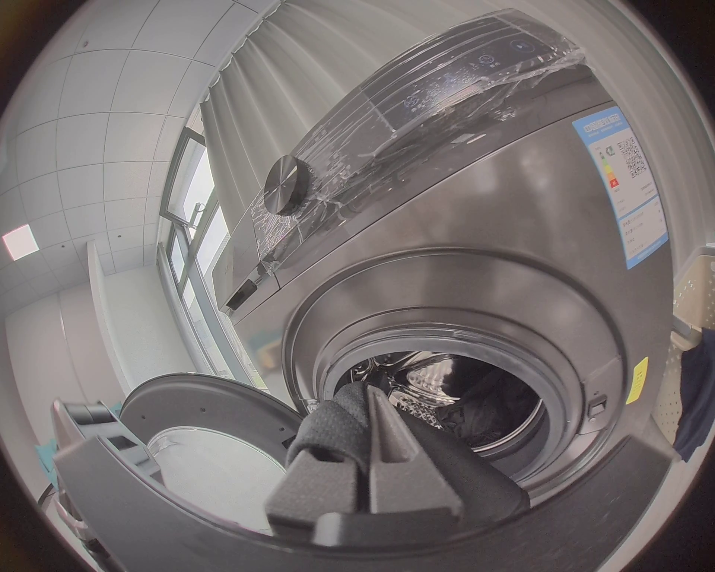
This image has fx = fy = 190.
Input: Looking at this photo, would you say the spot at [323, 179] is nearer to the camera than the spot at [280, 351]? Write 1 for yes and 0 for no.
Output: 1
Input: Looking at this photo, would you say the spot at [468, 407] is nearer to the camera than the spot at [249, 421]? Write 1 for yes and 0 for no.
Output: 0
Input: Looking at this photo, would you say the spot at [206, 396] is nearer to the camera than the spot at [392, 179]? Write 1 for yes and 0 for no.
Output: 0
Input: Need depth of the spot at [430, 173] from the camera. Report lengths in centimeters. Just the number.
Output: 11.7
Input: what is distance between the spot at [206, 396] and the spot at [280, 351]
Report lengths in centimeters. Just the number.
Output: 14.3
Input: How far apart, point to point, are the spot at [430, 173] and the spot at [249, 421]? Report lengths in centimeters. Just the number.
Output: 37.9
